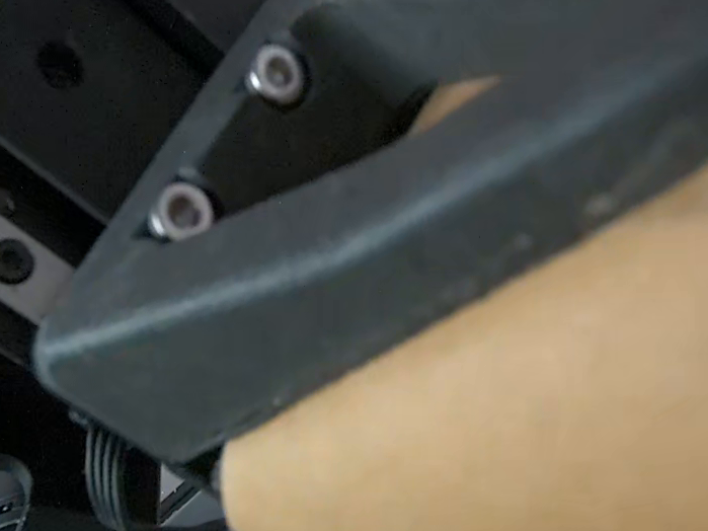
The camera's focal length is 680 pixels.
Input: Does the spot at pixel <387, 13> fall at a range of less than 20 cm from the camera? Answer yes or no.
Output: Yes.
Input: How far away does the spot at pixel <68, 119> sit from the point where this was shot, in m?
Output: Approx. 0.091 m.
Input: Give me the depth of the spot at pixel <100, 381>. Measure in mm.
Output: Approx. 74 mm.
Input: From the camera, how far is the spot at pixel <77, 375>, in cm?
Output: Approx. 7.5 cm.
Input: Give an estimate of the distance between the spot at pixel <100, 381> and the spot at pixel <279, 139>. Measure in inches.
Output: Approx. 1.3 in.
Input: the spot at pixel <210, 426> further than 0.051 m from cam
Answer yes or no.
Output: Yes.
